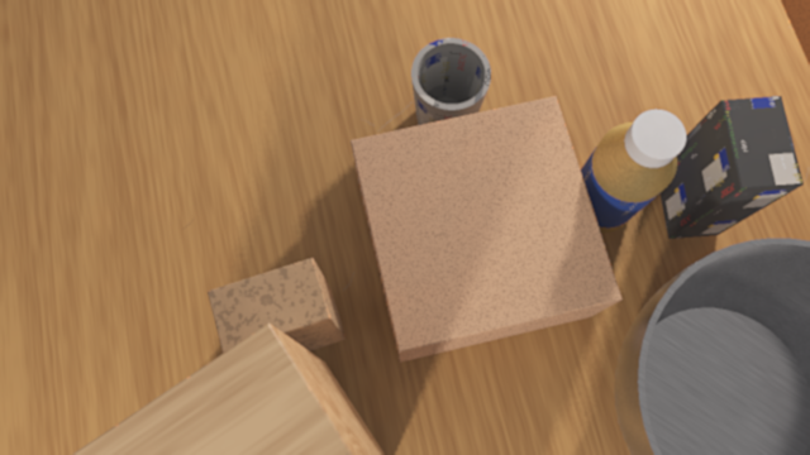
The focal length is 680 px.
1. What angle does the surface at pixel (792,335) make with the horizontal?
66 degrees
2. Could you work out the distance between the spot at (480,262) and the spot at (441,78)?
15.4 cm
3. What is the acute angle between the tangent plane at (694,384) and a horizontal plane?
0 degrees
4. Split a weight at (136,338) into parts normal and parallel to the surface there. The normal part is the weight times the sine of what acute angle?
90 degrees
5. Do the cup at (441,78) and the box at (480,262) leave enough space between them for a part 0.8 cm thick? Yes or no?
no
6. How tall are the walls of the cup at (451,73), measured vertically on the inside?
6.9 cm
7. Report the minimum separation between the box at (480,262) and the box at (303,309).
3.2 cm
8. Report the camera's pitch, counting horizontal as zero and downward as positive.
74 degrees
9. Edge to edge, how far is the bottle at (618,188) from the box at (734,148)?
2.0 cm
